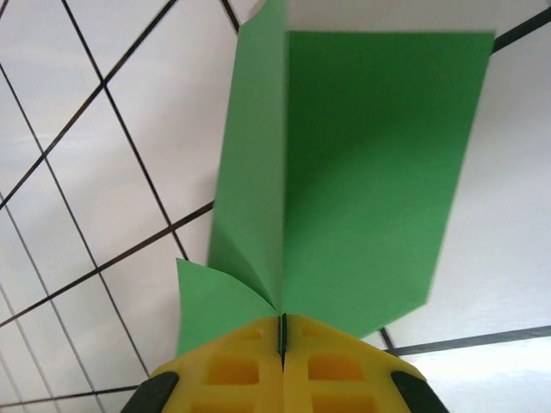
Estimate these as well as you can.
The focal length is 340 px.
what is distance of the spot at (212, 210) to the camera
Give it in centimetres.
19.0
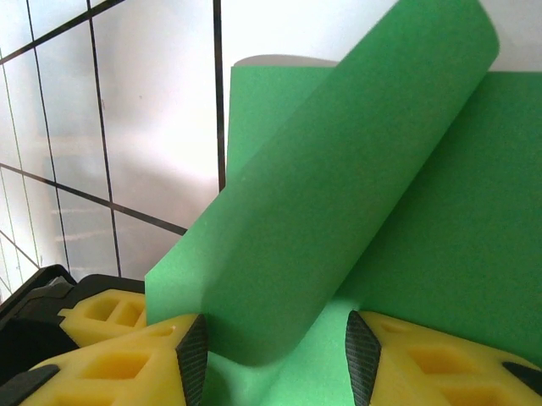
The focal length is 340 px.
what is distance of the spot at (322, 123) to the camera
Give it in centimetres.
7.0
